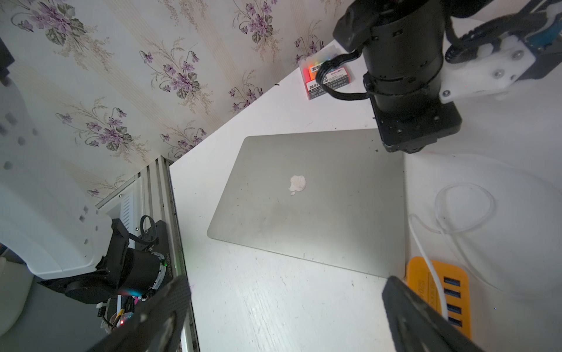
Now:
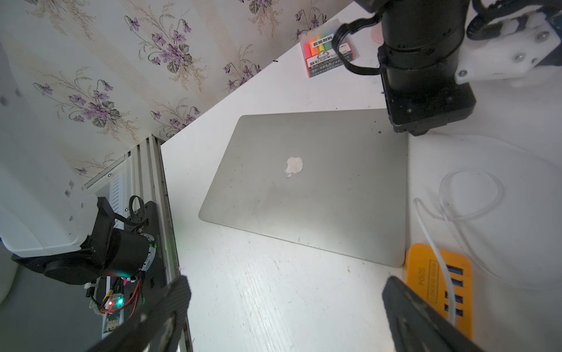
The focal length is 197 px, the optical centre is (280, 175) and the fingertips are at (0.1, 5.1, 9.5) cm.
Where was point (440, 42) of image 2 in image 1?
[419, 72]
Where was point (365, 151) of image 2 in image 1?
[364, 169]
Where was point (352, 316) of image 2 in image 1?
[357, 329]
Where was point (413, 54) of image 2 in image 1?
[395, 83]
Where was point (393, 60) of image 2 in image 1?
[378, 87]
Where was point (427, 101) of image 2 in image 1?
[415, 121]
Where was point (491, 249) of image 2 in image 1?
[487, 261]
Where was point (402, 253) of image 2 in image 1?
[402, 266]
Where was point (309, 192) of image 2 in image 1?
[313, 209]
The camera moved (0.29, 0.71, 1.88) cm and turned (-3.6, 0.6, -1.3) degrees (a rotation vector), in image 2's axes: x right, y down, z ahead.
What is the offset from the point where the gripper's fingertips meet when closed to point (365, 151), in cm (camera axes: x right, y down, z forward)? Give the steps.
Same point in image 1: (364, 169)
Lens distortion: small
Corrected for the turn = (364, 169) rotated by (3.6, -0.6, 1.3) degrees = (362, 159)
Parallax in y = 159 - 151 = 8 px, too small to triangulate
Estimated depth: about 29.5 cm
Right of the camera: about 12.8 cm
Down from the camera: about -3.3 cm
Offset = (right, down, depth) - fingertips = (12.8, -3.3, 29.5) - (0.1, 5.1, 9.5) = (12.7, -8.4, 20.0) cm
If I closed now, would that point be between the fingertips? no
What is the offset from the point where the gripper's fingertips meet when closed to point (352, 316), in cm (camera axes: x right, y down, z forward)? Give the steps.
Same point in image 1: (357, 329)
Lens distortion: small
Corrected for the turn = (357, 329) rotated by (3.6, -0.6, 1.3) degrees = (348, 311)
Parallax in y = 311 - 316 = -5 px, too small to triangulate
Estimated depth: about 21.6 cm
Right of the camera: about 7.9 cm
Down from the camera: about 14.4 cm
Offset = (right, down, depth) - fingertips = (7.9, 14.4, 21.6) - (0.1, 5.1, 9.5) = (7.8, 9.3, 12.1) cm
If I closed now, would that point be between the fingertips? no
